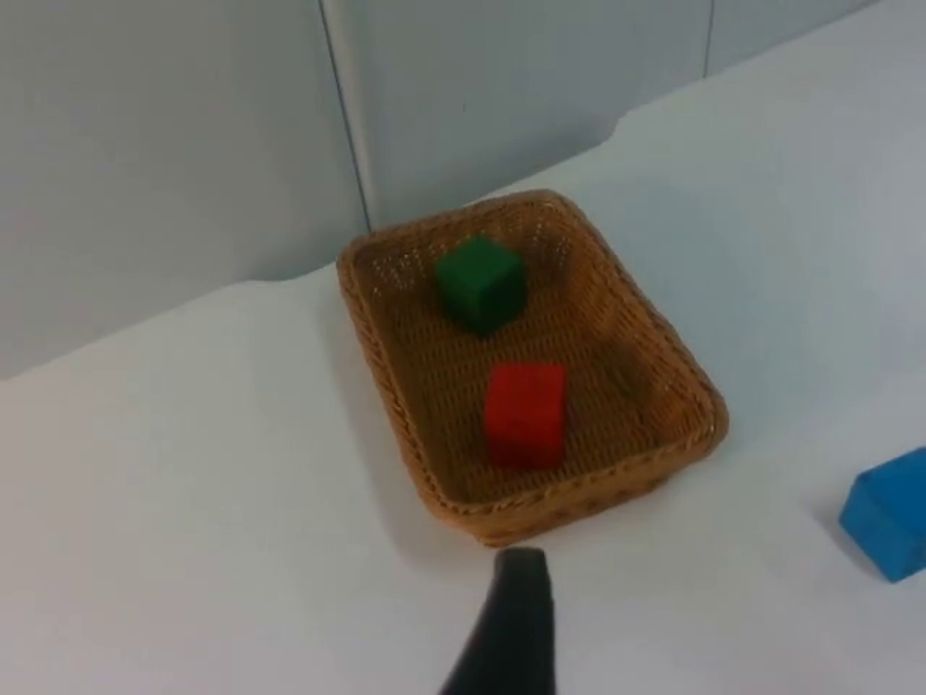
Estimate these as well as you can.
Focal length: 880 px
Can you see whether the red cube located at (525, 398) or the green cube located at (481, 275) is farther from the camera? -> green cube
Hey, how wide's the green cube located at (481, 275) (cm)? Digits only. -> 6.7
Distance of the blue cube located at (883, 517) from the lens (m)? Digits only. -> 0.509
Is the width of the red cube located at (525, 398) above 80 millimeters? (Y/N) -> N.
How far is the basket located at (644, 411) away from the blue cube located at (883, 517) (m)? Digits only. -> 0.161
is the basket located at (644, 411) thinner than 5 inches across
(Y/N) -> N.
